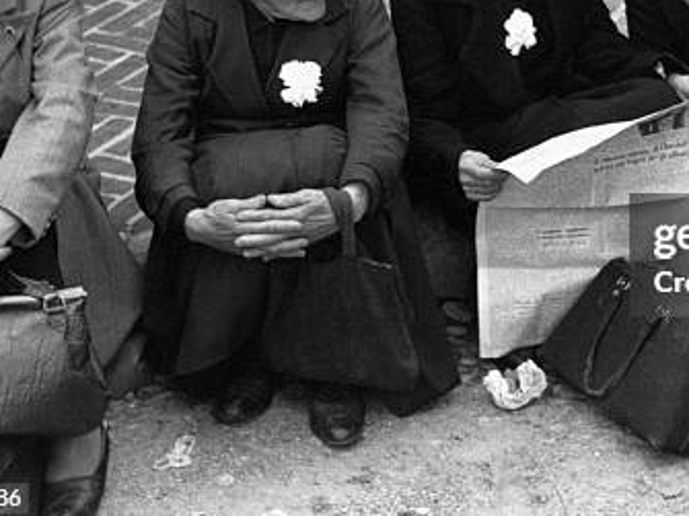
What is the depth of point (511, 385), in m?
4.18
